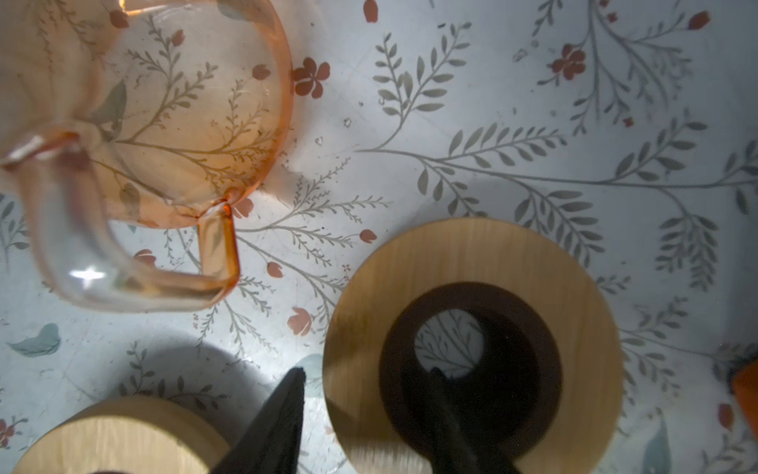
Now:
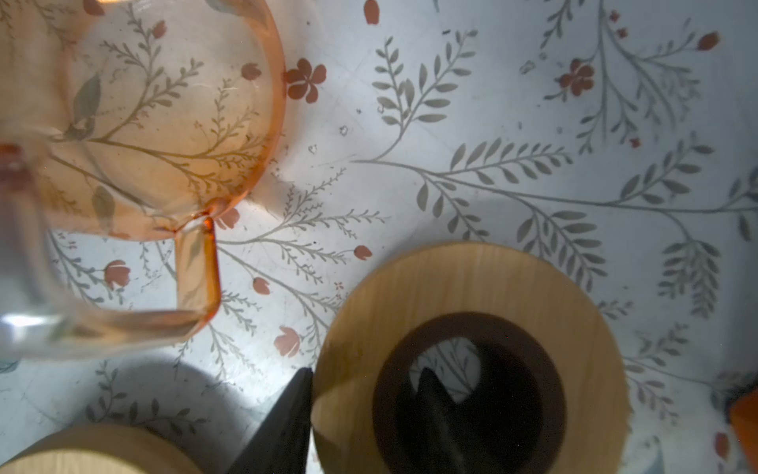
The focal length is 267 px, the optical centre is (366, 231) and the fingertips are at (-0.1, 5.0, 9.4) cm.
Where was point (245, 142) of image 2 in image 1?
[257, 137]
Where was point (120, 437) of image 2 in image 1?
[152, 406]
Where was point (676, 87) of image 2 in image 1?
[668, 66]
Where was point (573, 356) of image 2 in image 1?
[566, 322]
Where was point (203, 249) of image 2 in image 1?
[223, 233]
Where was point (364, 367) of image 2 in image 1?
[370, 337]
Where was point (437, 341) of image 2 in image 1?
[437, 311]
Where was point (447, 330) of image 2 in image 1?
[445, 300]
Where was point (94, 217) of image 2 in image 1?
[123, 206]
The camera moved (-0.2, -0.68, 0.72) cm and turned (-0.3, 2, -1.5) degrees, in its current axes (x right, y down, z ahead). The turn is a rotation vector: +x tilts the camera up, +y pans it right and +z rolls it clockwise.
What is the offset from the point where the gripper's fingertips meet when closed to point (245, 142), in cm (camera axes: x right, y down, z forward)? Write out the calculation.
In image 1: (257, 137)
Lens distortion: small, but non-square pixels can throw off triangulation
Depth by eye ≈ 10.9 cm
Right of the camera ≈ -4.9 cm
Down from the camera ≈ -3.4 cm
From the fingertips = (right, down, depth) - fingertips = (-4.9, -3.4, 10.9) - (-0.1, 5.0, 9.4) = (-4.8, -8.4, 1.5) cm
Would the fingertips close on that exact spot? no
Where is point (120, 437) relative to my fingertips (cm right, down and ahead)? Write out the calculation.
In image 1: (152, 406)
Lens distortion: small
With the camera's turn undone = (152, 406) rotated by (0.3, -2, 1.5) degrees = (132, 403)
Disparity in y = 403 - 437 = -34 px
Pixels from centre = 403 - 231 = 172 px
Depth = (focal length × move down - pixels from centre × move ahead) / disparity = (267 × (-0.68) - 172 × 0.72) / (-34) = (-181.56 - 123.84) / (-34) = -305.4 / (-34) = 9.0 cm
Right of the camera ≈ -8.3 cm
Down from the camera ≈ 6.6 cm
From the fingertips = (right, down, depth) - fingertips = (-8.3, 6.6, 9.0) - (-0.1, 5.0, 9.4) = (-8.2, 1.6, -0.4) cm
Would the fingertips close on that exact spot? no
